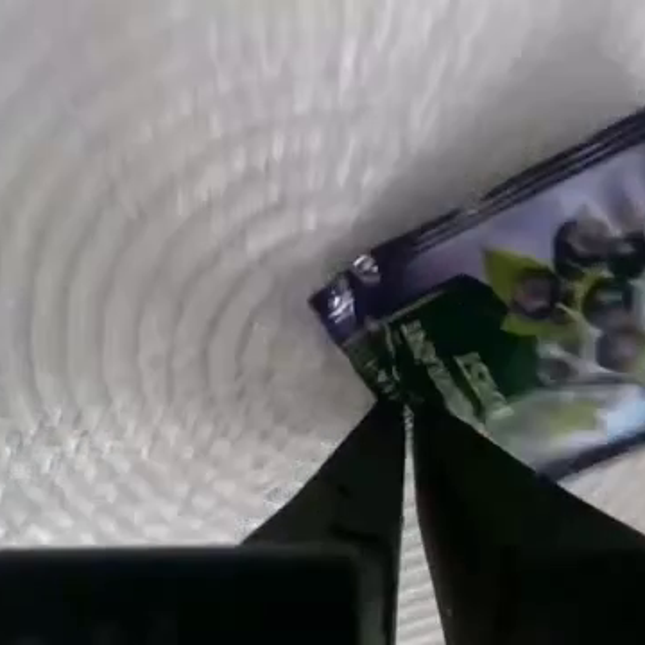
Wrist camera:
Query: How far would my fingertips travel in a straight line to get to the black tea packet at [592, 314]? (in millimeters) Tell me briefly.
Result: About 37 millimetres.
